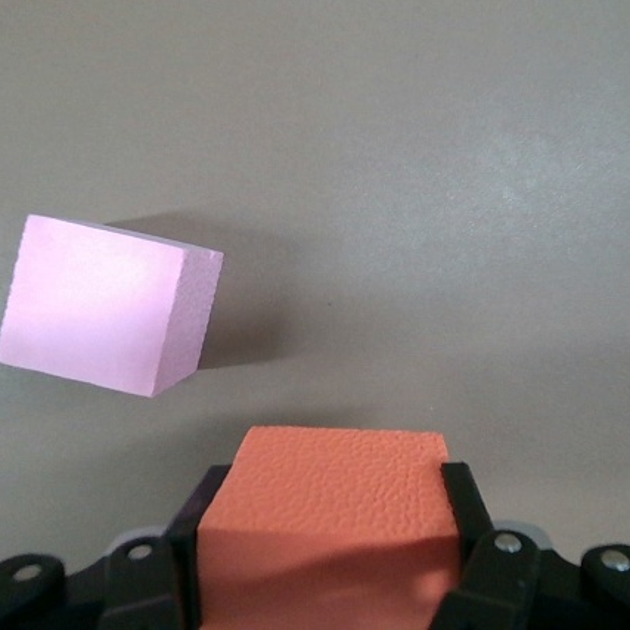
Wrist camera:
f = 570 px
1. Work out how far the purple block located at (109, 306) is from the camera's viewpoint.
21.5 centimeters
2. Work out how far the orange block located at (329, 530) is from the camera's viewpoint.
12.5 centimeters
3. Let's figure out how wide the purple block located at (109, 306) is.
7.9 centimeters
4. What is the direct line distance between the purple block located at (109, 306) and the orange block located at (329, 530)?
13.5 centimeters
